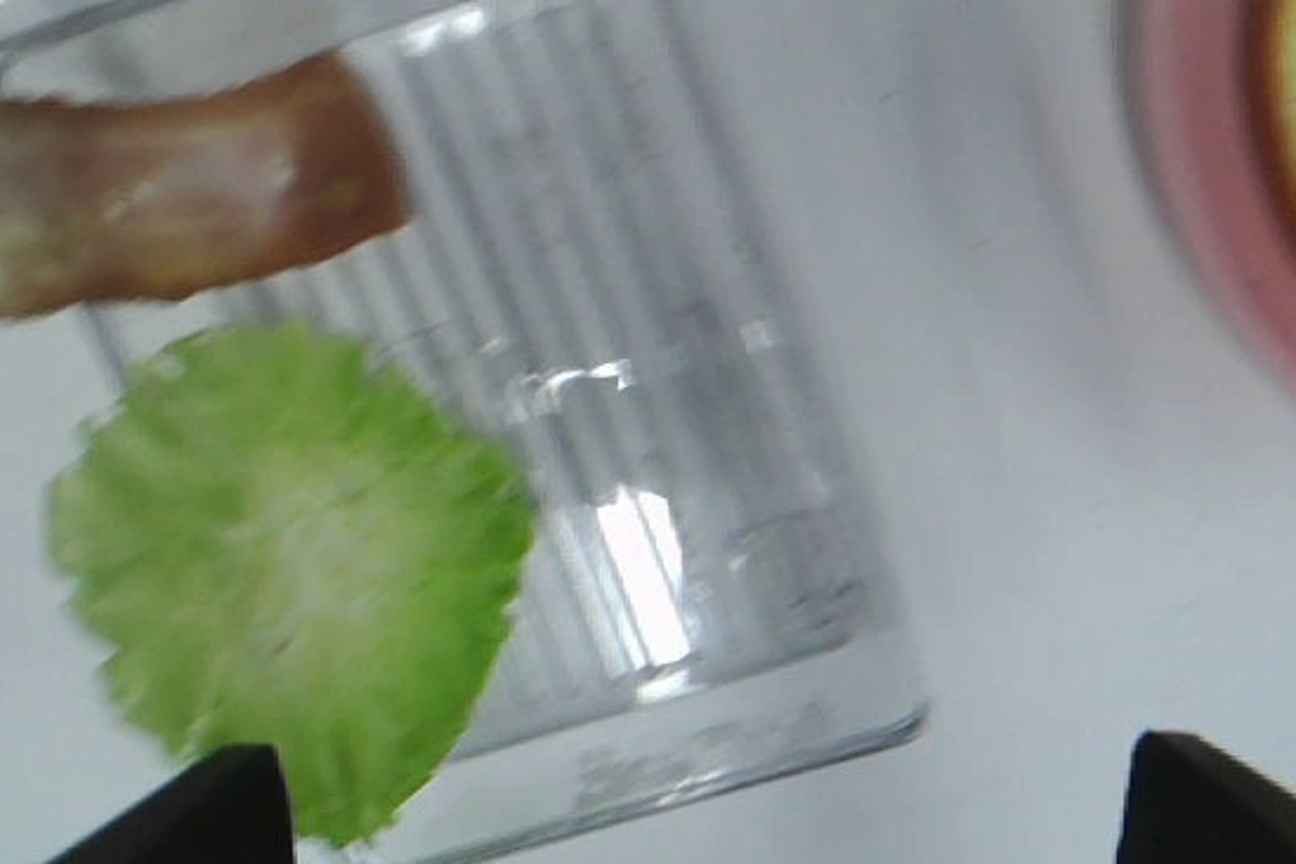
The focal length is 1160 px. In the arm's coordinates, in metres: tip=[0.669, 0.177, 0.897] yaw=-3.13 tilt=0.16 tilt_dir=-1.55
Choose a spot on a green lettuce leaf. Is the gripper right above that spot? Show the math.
Green lettuce leaf: at (291, 548)
Spot straight below the gripper: (693, 506)
Error right in the picture: about -0.087 m
Error up in the picture: about -0.004 m
Picture right, in the arm's axes = (cos(yaw), sin(yaw)) = (cos(-3.13), sin(-3.13)) = (-1.000, -0.012)
Picture up, in the arm's axes = (-sin(yaw), cos(yaw)) = (0.012, -1.000)
Move = error right * picture right + error up * picture up = -0.087 * (-1.000, -0.012) + (-0.004) * (0.012, -1.000) = (0.087, 0.005) m
New position = tip + move = (0.669, 0.177) + (0.087, 0.005) = (0.756, 0.182) m
Distance to move = sqrt(0.087^2 + 0.005^2) = 0.087 m
Lined up (within 0.02 m)? 0.087 >= 0.02, so no
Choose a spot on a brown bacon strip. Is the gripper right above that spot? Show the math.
Brown bacon strip: at (180, 199)
Spot straight below the gripper: (693, 506)
Error right in the picture: about -0.114 m
Error up in the picture: about 0.069 m
Picture right, in the arm's axes = (cos(yaw), sin(yaw)) = (cos(-3.13), sin(-3.13)) = (-1.000, -0.012)
Picture up, in the arm's axes = (-sin(yaw), cos(yaw)) = (0.012, -1.000)
Move = error right * picture right + error up * picture up = -0.114 * (-1.000, -0.012) + 0.069 * (0.012, -1.000) = (0.115, -0.068) m
New position = tip + move = (0.669, 0.177) + (0.115, -0.068) = (0.784, 0.109) m
Distance to move = sqrt(0.115^2 + (-0.068)^2) = 0.134 m
Lined up (within 0.02 m)? 0.134 >= 0.02, so no
